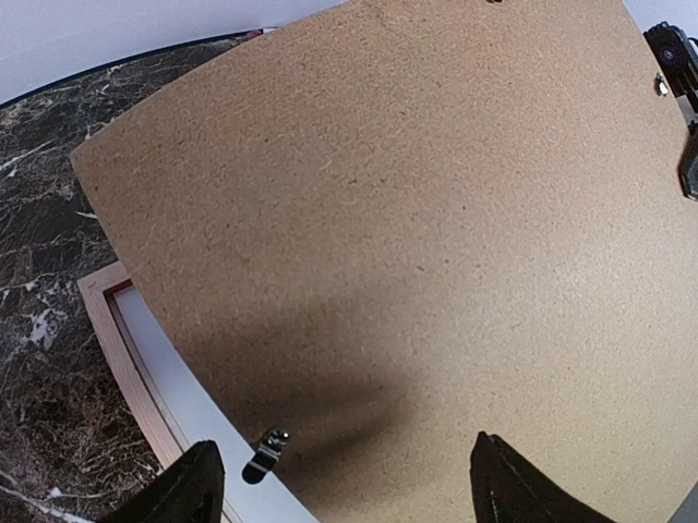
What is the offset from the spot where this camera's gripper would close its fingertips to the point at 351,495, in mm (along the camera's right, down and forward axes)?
(2, 30, 26)

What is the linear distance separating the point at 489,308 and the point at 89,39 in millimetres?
434

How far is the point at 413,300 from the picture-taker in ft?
0.393

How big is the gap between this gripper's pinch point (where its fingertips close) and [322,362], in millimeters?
33

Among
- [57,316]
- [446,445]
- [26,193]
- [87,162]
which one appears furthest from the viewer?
[26,193]

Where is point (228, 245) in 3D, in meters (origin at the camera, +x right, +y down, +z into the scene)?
(-0.033, -0.005, 0.109)

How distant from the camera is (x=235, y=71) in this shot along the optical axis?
0.108m

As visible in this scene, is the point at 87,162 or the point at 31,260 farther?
the point at 31,260

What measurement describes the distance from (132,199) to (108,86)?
0.995 ft

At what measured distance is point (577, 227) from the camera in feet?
0.434

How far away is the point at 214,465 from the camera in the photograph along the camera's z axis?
8.6cm

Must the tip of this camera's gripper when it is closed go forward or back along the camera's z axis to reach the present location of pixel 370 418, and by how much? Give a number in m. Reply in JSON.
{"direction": "forward", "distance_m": 0.026}

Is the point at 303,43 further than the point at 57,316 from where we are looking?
No

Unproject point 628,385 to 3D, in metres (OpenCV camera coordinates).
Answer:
(0.146, 0.062, 0.142)

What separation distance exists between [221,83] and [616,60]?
7.72 inches

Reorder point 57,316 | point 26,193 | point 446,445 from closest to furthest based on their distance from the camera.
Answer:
1. point 446,445
2. point 57,316
3. point 26,193

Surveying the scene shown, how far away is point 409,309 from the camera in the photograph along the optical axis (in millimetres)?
120

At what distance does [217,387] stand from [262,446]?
0.024m

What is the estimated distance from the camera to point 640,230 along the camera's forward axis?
14.2cm

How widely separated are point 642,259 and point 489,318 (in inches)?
3.94

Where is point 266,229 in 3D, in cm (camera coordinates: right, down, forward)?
(-2.2, -1.0, 11.1)

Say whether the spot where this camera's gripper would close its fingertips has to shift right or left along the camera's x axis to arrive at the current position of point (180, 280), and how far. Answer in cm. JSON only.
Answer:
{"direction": "left", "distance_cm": 5.1}

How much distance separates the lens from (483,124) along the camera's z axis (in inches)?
4.86

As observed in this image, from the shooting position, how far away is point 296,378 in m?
0.114

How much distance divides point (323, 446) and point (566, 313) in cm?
10.7

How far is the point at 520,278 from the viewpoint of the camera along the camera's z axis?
12.7 cm
